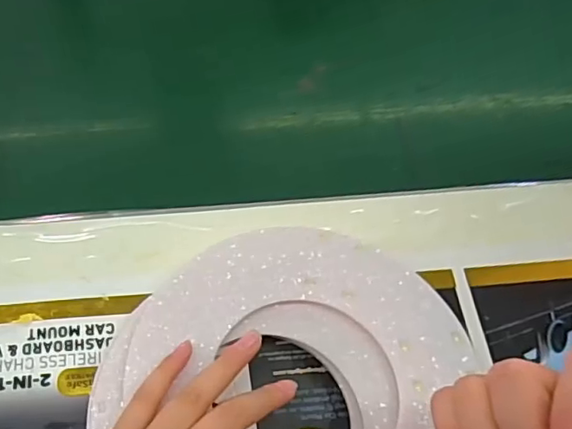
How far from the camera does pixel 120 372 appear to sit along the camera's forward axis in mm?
296

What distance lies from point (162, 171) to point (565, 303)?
1.217ft

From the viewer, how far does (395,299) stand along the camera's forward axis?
0.337 meters

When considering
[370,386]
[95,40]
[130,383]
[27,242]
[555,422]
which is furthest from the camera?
[95,40]

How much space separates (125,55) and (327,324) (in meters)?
0.351

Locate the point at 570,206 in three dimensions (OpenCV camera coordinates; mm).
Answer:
(193, -4, 437)

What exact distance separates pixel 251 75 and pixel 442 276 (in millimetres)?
304

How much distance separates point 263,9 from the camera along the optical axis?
1.862 feet

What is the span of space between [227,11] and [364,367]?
383 millimetres

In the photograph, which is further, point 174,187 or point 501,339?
point 174,187

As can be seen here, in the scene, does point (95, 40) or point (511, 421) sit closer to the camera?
point (511, 421)

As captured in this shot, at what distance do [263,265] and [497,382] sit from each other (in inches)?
6.18

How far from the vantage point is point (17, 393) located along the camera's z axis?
0.310 m

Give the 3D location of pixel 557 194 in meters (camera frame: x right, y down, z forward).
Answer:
(0.186, -0.012, 0.440)

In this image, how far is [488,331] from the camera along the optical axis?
0.383 m

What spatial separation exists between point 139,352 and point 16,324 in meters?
0.097

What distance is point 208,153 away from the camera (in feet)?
1.955

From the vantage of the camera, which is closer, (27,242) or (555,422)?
(555,422)

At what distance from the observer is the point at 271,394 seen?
11.12 inches

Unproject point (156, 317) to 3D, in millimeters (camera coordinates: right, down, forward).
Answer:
(-76, 60, 312)

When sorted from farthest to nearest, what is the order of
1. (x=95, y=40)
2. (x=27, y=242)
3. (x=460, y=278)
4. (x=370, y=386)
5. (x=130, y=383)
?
(x=95, y=40) → (x=460, y=278) → (x=27, y=242) → (x=370, y=386) → (x=130, y=383)

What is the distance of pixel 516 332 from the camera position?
1.270ft

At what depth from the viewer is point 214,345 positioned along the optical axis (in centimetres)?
31.0
